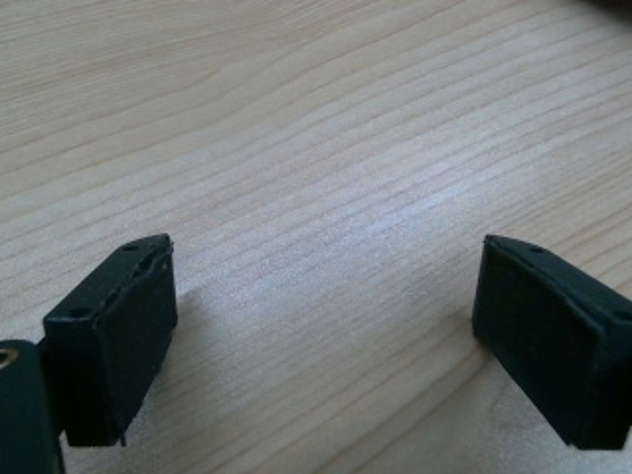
Quick one: depth of point (237, 287)?
(a) 193 mm (b) 110 mm
(b)
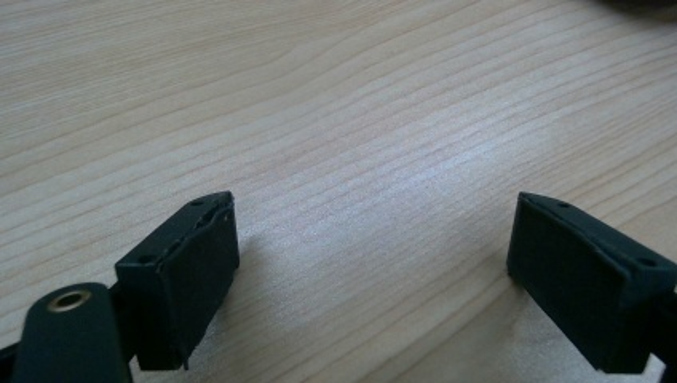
Quick one: depth of point (481, 45)?
(a) 149 mm (b) 299 mm
(a)
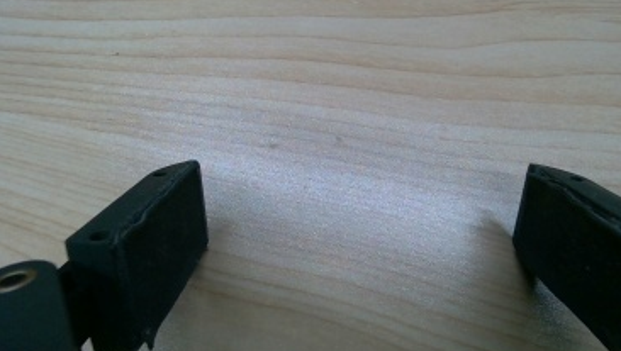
Quick one: depth of point (250, 33)?
(a) 87 mm (b) 56 mm (c) 36 mm (d) 134 mm
(d)
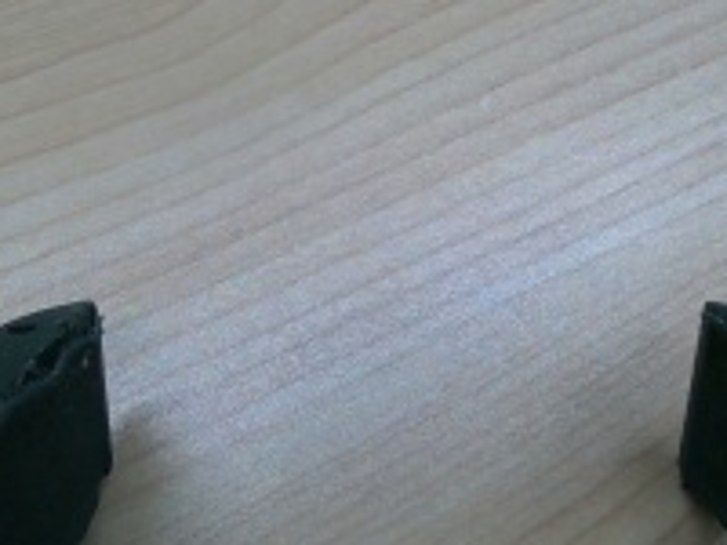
Quick one: depth of point (485, 256)?
(a) 122 mm (b) 183 mm
(a)
